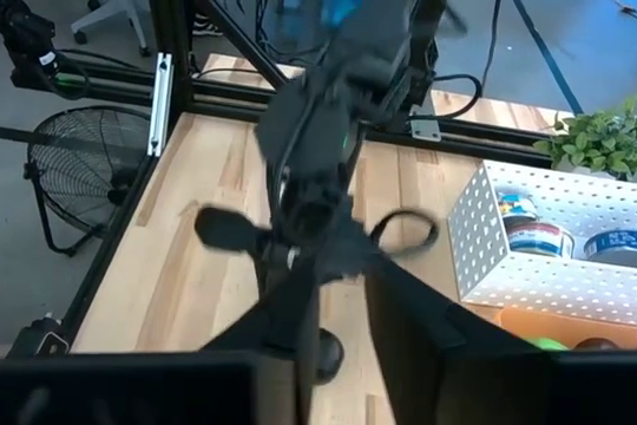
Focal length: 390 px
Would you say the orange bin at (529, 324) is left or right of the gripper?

right

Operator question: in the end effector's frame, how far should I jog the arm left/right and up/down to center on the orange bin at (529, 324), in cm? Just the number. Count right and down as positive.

[23.6, 21.8]

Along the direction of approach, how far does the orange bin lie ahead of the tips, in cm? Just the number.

26.8

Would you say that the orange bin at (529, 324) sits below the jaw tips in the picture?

yes

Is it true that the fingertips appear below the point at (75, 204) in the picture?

yes

